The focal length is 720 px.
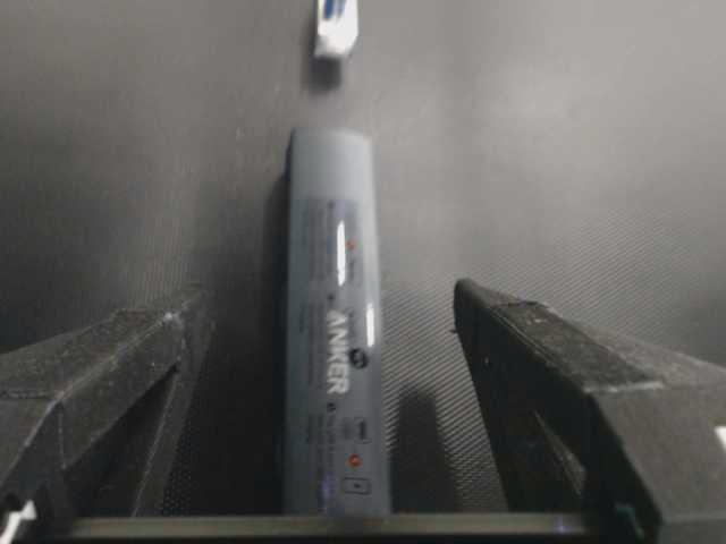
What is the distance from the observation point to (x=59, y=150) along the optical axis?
170mm

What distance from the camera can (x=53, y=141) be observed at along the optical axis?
0.561 ft

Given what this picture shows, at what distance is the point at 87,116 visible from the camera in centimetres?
17.5

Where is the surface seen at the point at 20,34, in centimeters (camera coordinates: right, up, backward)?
(-8.5, 6.0, -18.4)

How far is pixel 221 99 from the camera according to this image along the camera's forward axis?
0.182m

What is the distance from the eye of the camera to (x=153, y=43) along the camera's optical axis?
0.187 metres

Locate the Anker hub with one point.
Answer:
(335, 339)

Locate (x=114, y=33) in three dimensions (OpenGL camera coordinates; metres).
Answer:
(-0.062, 0.061, -0.188)

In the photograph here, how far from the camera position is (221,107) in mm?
181

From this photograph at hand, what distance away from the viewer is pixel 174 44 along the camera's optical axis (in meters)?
0.188

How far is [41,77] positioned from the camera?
0.178 meters
